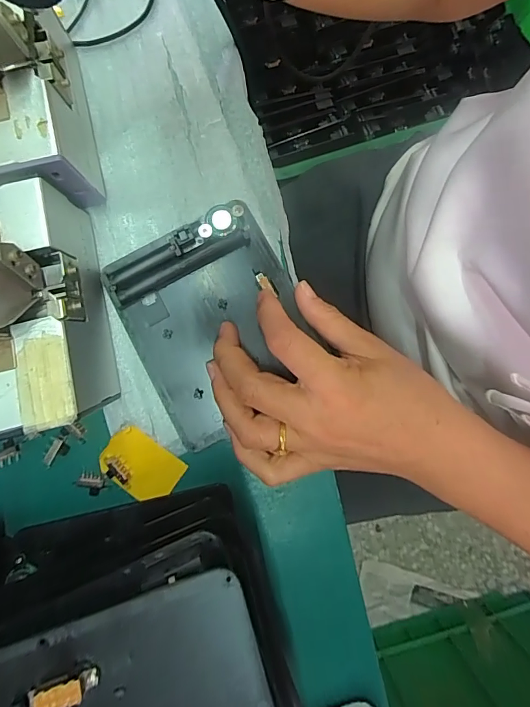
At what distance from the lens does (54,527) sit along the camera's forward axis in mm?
282

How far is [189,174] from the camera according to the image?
274 millimetres

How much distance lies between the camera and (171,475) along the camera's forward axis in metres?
0.29

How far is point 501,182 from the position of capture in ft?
0.71

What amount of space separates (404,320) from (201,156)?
8.69 inches

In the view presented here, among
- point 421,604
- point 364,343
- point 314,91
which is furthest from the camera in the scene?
point 421,604

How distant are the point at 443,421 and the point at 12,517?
0.26m

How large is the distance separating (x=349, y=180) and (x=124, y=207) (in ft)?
0.90

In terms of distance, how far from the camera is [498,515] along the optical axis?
0.27m

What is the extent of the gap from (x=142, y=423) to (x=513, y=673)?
3.196 feet

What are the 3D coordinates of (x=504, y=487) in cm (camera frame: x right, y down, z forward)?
(12.9, 6.4, 25.9)

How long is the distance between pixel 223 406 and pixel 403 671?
92.2 cm

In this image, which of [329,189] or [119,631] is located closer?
[119,631]

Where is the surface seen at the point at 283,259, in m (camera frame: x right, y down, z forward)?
(0.012, -0.071, 0.286)

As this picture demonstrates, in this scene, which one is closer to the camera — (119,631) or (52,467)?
(119,631)

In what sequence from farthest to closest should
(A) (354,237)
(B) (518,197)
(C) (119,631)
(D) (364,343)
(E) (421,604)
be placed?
1. (E) (421,604)
2. (A) (354,237)
3. (D) (364,343)
4. (B) (518,197)
5. (C) (119,631)

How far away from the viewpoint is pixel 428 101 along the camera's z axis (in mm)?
526

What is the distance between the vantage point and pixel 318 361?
0.779 feet

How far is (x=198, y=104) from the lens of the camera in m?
0.26

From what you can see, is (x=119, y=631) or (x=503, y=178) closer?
(x=119, y=631)

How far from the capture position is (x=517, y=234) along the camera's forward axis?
218mm

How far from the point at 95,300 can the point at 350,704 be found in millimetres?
277

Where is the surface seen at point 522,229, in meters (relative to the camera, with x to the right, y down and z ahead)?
(0.133, -0.068, 0.212)
